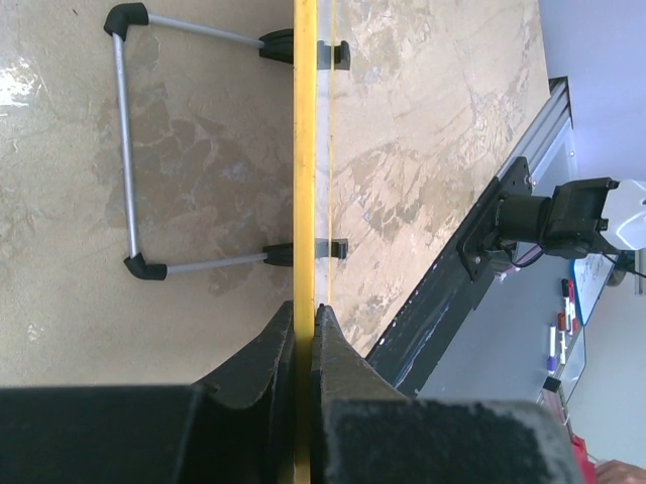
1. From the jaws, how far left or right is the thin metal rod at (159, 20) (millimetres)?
I'd say 91 mm left.
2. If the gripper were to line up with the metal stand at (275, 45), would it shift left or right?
Left for the metal stand at (275, 45).
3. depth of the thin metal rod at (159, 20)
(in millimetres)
It's roughly 229 mm from the lens.
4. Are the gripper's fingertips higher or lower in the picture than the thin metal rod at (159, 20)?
In the picture, the gripper's fingertips appear lower than the thin metal rod at (159, 20).
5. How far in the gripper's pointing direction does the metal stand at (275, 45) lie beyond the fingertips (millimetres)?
That'd be 209 mm.
